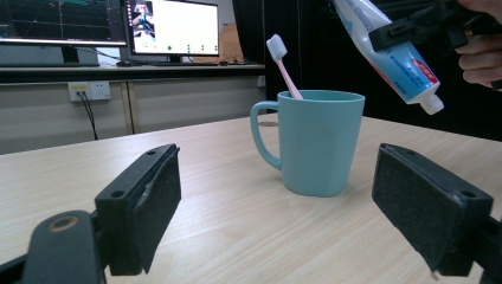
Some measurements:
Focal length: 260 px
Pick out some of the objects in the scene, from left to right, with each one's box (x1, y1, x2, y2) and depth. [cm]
- computer monitor: [0, 0, 127, 63]; 139.4 cm
- white power outlet: [67, 82, 91, 102]; 120.4 cm
- white power outlet: [89, 82, 111, 101]; 125.4 cm
- computer monitor: [125, 0, 219, 60]; 165.2 cm
- brown cardboard box: [192, 22, 244, 63]; 229.5 cm
- blue mug: [250, 90, 365, 196]; 23.8 cm
- pink toothbrush: [266, 34, 303, 99]; 29.3 cm

